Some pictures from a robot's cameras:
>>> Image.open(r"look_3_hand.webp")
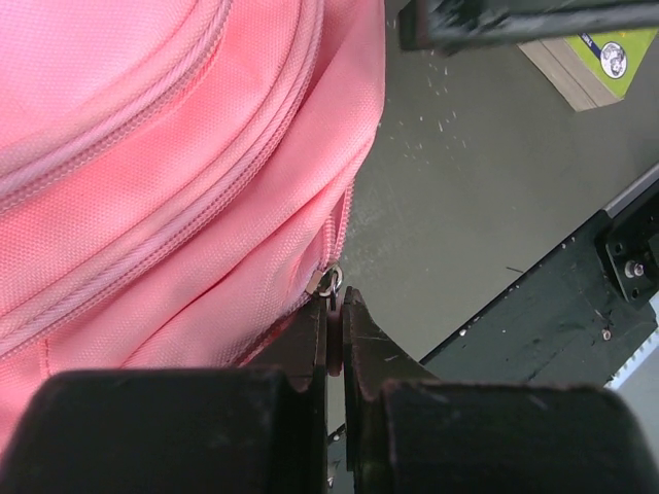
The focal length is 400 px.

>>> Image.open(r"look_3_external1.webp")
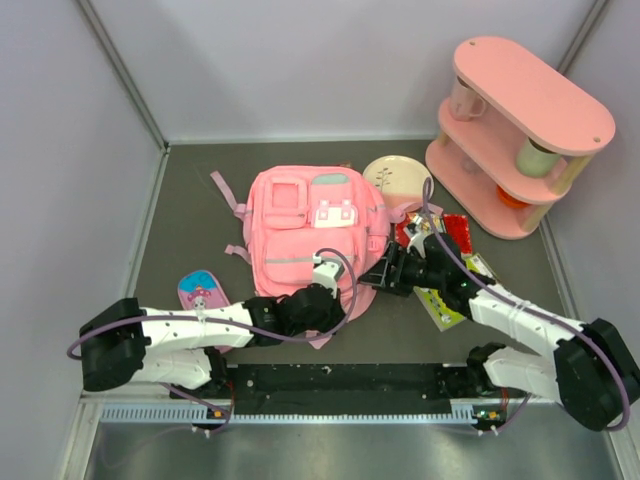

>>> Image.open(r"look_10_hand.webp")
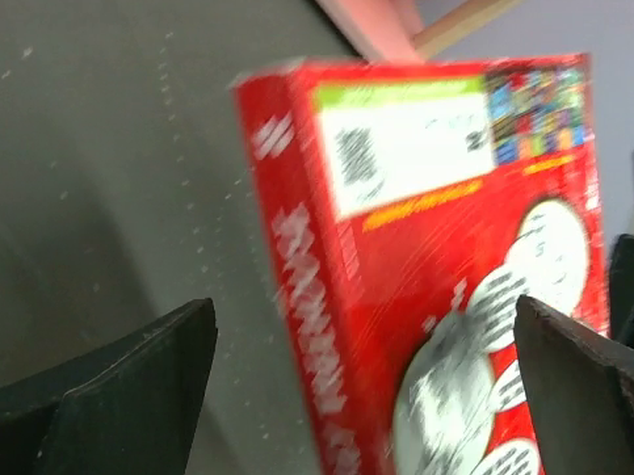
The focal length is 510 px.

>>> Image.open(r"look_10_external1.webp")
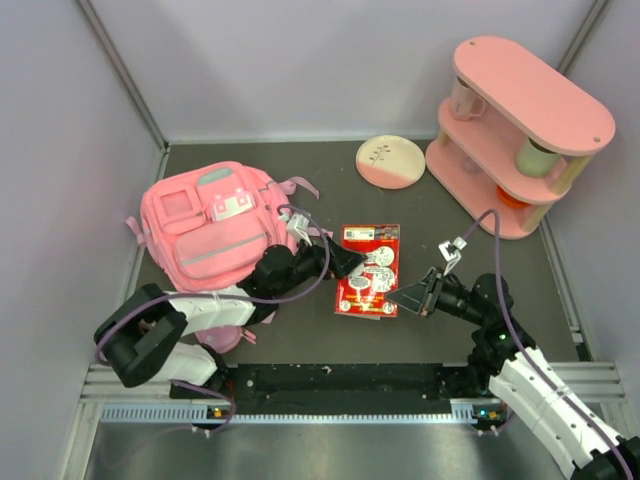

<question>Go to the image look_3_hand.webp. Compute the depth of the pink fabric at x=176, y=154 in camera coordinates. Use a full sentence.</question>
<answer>From the lens, the pink fabric at x=176, y=154 is about 12.0 cm away.</answer>
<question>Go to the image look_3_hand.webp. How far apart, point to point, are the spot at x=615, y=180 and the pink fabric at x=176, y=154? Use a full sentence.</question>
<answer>Measured point to point, the spot at x=615, y=180 and the pink fabric at x=176, y=154 are 31.6 cm apart.</answer>
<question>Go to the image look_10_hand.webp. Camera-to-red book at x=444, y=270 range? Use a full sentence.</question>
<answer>Seen from the camera, the red book at x=444, y=270 lies at a depth of 13.5 cm.</answer>
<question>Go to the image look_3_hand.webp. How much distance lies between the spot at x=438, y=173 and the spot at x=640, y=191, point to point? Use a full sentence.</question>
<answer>The segment joining the spot at x=438, y=173 and the spot at x=640, y=191 has a length of 19.1 cm.</answer>
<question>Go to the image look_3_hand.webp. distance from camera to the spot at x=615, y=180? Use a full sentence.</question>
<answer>The photo places the spot at x=615, y=180 at a depth of 30.0 cm.</answer>
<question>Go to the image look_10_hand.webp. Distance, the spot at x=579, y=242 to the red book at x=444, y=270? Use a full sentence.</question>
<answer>Going straight from the spot at x=579, y=242 to the red book at x=444, y=270 covers 7.3 cm.</answer>
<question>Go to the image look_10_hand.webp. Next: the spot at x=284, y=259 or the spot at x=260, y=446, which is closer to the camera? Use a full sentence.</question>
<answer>Looking at the spot at x=284, y=259 and the spot at x=260, y=446, what sits nearer the lens is the spot at x=284, y=259.</answer>
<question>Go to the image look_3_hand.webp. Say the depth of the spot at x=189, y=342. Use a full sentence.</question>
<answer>The distance from the camera to the spot at x=189, y=342 is 12.5 cm.</answer>
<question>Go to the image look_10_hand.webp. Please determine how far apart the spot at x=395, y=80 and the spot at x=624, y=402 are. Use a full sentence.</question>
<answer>The distance separating the spot at x=395, y=80 and the spot at x=624, y=402 is roughly 8.5 cm.</answer>
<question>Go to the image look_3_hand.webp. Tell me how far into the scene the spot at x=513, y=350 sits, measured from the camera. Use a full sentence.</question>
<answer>Judging by eye, the spot at x=513, y=350 is 26.7 cm from the camera.</answer>
